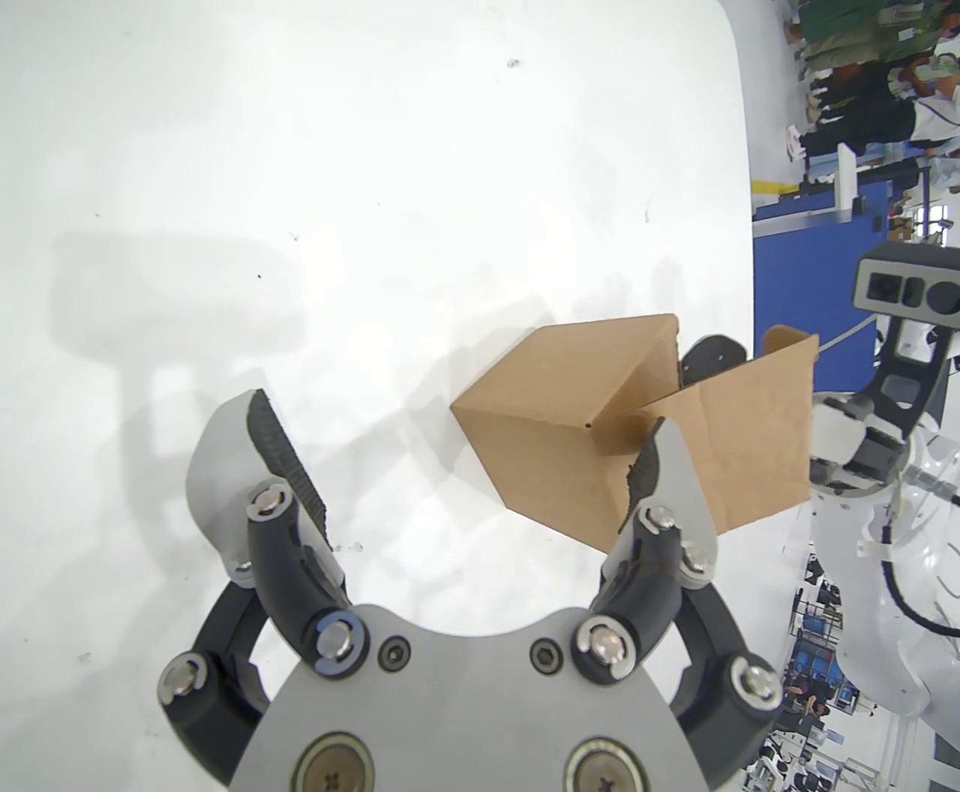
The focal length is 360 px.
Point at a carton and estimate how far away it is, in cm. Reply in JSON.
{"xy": [556, 428], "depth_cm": 13.1}
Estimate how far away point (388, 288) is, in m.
0.156
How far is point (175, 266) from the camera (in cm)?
11.0
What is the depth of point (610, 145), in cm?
24.6
